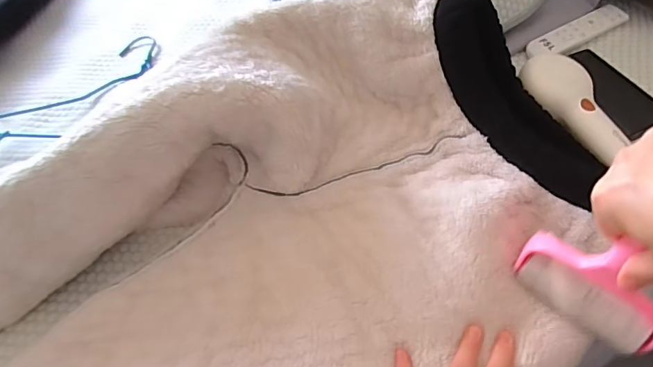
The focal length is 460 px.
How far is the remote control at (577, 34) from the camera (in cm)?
61.0
